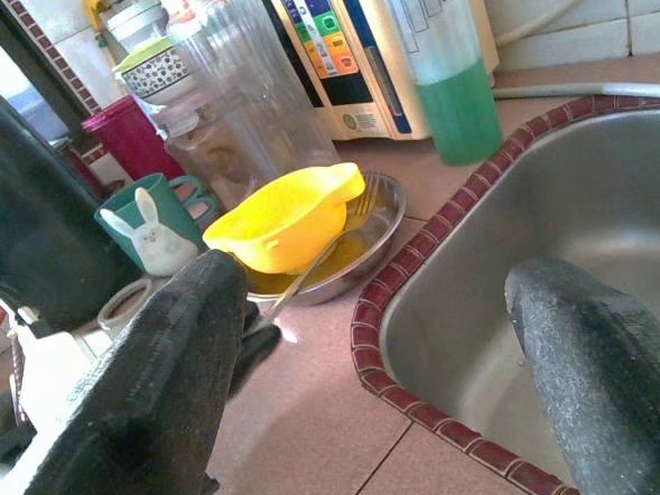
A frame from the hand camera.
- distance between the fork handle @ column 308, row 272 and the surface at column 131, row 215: 211mm
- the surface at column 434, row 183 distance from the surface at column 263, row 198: 154mm
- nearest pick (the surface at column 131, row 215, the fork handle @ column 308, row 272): the fork handle @ column 308, row 272
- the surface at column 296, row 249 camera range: 343mm
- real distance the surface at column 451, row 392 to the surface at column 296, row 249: 183mm
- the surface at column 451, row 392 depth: 383mm
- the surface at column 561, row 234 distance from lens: 432mm
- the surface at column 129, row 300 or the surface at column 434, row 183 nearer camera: the surface at column 434, row 183
